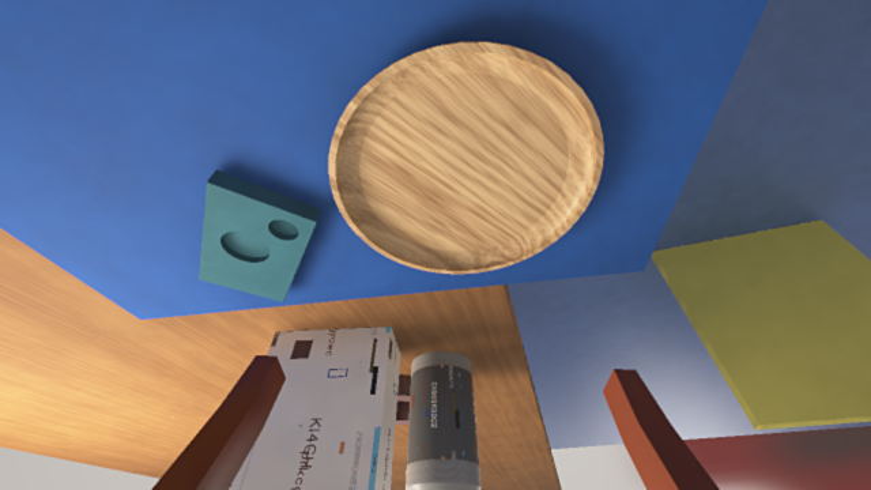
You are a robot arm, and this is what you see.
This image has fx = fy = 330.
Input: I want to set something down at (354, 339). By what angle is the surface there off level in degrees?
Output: 90 deg.
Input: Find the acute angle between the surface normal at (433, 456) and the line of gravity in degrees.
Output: 90 deg.
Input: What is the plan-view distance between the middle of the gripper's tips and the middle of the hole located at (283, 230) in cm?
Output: 10 cm.
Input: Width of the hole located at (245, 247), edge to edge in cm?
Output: 3 cm.
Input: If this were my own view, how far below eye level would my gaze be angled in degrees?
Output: 44 deg.
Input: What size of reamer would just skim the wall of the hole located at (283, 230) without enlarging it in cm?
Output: 2 cm.
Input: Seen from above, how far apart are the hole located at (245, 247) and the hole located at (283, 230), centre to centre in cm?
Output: 3 cm.
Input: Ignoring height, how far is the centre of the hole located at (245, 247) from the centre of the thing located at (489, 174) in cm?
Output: 15 cm.
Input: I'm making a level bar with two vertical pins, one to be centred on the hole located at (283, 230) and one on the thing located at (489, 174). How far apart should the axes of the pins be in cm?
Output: 11 cm.
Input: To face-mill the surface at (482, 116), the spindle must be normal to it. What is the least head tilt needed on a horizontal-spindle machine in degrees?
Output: 90 deg.
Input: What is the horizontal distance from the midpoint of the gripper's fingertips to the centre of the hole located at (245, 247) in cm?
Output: 14 cm.
